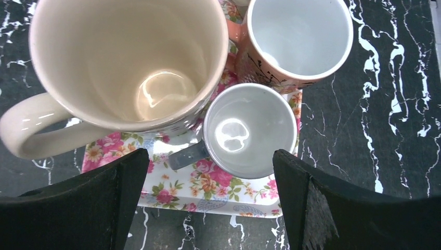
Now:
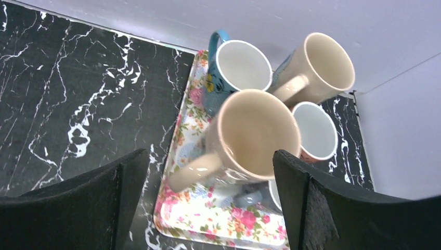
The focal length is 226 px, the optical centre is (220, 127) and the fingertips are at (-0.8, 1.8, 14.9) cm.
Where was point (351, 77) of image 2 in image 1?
out of view
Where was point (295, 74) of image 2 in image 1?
out of view
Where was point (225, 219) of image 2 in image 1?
[187, 175]
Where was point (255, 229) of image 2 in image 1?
[233, 186]
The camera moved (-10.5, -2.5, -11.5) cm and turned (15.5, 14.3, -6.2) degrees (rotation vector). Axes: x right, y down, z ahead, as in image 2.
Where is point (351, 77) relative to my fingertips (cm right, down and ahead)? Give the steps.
In image 1: out of view, so can't triangulate
Depth: about 31.6 cm
Right of the camera: about 18.5 cm
Down from the camera: about -7.0 cm
Offset = (right, down, depth) - fingertips = (18.5, -7.0, 31.6) - (-0.8, 1.8, 14.9) = (19.3, -8.8, 16.7) cm
Would the fingertips close on that exact spot? no
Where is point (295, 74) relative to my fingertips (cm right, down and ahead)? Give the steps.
In image 1: out of view, so can't triangulate
Depth: about 30.6 cm
Right of the camera = (x - centre x) * depth / focal length = (295 - 220) * 30.6 / 226 = 10.2 cm
Down from the camera = (y - centre y) * depth / focal length = (74 - 127) * 30.6 / 226 = -7.2 cm
Offset = (right, down, depth) - fingertips = (10.2, -7.2, 30.6) - (-0.8, 1.8, 14.9) = (11.0, -9.0, 15.7) cm
Would the fingertips close on that exact spot? no
